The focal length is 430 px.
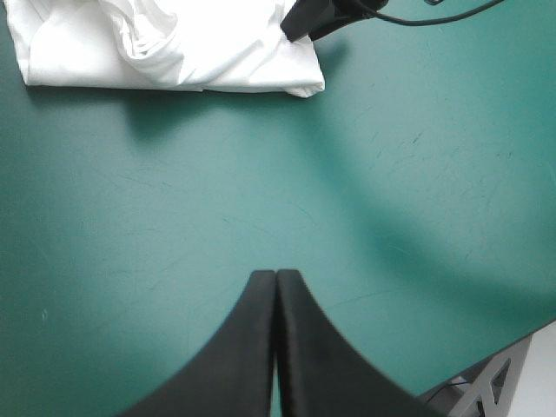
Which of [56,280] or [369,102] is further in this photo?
[369,102]

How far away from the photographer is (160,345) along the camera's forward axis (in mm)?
324

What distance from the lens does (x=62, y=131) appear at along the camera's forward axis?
357mm

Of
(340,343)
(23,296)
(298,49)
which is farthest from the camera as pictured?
(298,49)

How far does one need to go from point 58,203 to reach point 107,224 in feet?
0.130

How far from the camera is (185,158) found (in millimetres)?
380

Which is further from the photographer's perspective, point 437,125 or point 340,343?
point 437,125

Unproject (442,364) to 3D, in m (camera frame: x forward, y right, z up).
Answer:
(0.386, 0.149, -0.158)

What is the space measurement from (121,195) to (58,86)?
110 millimetres

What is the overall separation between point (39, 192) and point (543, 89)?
588 millimetres

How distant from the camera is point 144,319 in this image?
1.072ft

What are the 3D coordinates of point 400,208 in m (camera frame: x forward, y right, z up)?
(0.431, 0.126, -0.022)

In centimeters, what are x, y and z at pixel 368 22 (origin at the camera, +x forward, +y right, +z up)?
(50.7, 11.1, 19.4)

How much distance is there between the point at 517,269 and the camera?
1.468 ft

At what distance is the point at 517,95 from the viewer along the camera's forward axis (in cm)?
54.1

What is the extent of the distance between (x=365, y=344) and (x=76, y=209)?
26.3cm

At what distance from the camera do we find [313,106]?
0.441 m

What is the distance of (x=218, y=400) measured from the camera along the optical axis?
6.2cm

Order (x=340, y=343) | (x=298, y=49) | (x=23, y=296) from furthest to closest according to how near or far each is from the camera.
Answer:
(x=298, y=49) > (x=23, y=296) > (x=340, y=343)

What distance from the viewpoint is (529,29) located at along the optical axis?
1.952 ft

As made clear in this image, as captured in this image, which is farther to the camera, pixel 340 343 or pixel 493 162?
pixel 493 162

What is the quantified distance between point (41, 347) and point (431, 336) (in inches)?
12.51

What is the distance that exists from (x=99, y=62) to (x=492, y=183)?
41.6 centimetres
